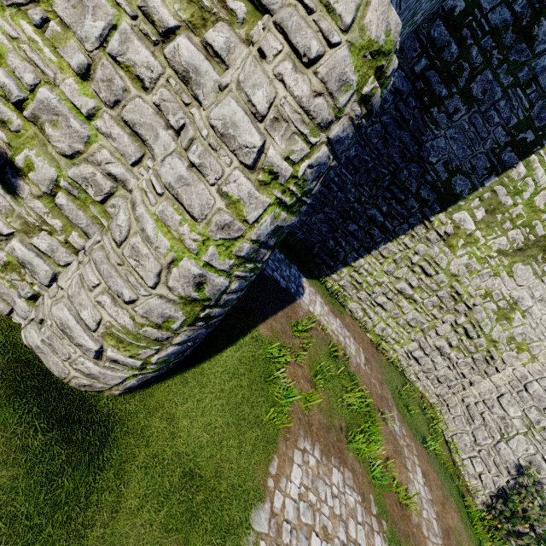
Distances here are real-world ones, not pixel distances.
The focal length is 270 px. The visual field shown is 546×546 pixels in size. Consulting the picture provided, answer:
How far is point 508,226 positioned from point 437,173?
3.76 meters

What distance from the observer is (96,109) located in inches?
115

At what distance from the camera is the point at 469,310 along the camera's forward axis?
12.8 metres

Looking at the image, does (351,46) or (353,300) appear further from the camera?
(353,300)

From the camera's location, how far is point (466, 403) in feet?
46.5

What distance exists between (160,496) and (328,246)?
982cm

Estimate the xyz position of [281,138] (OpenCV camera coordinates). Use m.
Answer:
(0.08, -1.33, 2.71)

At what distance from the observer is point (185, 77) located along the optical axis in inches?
109

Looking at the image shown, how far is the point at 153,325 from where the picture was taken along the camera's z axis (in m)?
3.32

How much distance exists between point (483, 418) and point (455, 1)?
1677 cm

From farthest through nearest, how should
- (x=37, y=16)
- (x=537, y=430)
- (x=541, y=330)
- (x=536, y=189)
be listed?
(x=541, y=330) → (x=537, y=430) → (x=536, y=189) → (x=37, y=16)

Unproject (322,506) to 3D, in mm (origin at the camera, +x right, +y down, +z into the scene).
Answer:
(962, 4574, 5352)

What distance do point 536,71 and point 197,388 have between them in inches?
547

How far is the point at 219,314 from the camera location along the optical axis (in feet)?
12.6

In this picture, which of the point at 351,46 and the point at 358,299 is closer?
the point at 351,46

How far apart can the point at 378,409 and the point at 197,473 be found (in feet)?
23.1

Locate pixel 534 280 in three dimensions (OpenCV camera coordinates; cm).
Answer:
(1143, 32, 1194)

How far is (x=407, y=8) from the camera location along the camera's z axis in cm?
363

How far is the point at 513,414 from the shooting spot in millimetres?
12453

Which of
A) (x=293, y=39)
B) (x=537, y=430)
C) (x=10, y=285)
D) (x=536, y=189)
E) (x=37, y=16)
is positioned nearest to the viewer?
(x=293, y=39)

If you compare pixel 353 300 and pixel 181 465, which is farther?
pixel 353 300

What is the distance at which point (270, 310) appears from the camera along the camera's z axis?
7.26 m

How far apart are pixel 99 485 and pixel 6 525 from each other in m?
0.91
